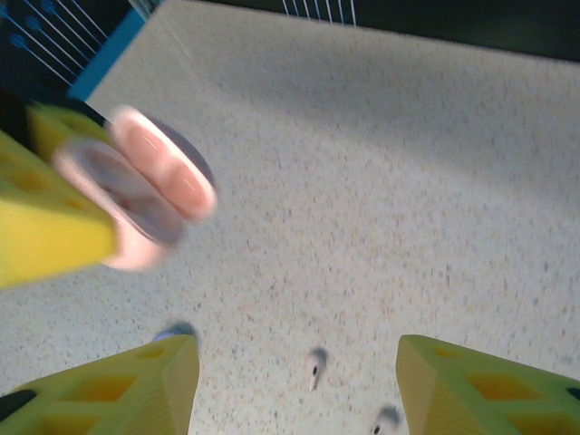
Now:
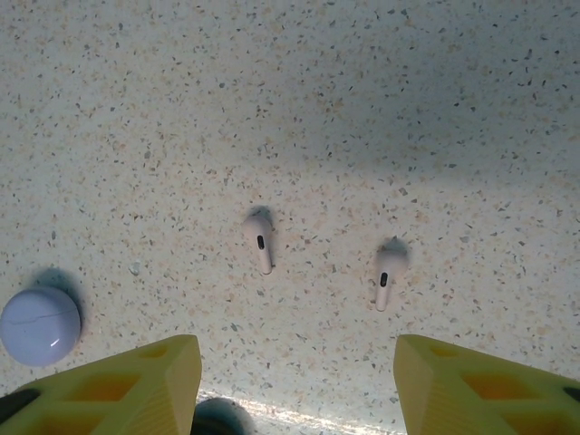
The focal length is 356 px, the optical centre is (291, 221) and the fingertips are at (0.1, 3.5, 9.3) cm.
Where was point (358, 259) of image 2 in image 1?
[367, 409]
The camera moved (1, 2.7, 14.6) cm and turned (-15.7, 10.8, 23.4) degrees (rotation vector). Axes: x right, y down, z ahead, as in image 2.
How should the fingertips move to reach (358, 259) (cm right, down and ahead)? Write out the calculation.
Match in image 1: (367, 409)
Lens distortion: small, but there's too little parallax to triangulate reliably
Depth: about 19.5 cm
Right of the camera = (x - centre x) * depth / focal length = (358 - 291) * 19.5 / 356 = 3.7 cm
Down from the camera = (y - centre y) * depth / focal length = (259 - 221) * 19.5 / 356 = 2.1 cm
Offset = (right, down, depth) - fingertips = (3.7, 2.1, 19.5) - (0.1, 3.5, 9.3) = (3.6, -1.4, 10.2) cm
Would closing now pinch that exact spot? no
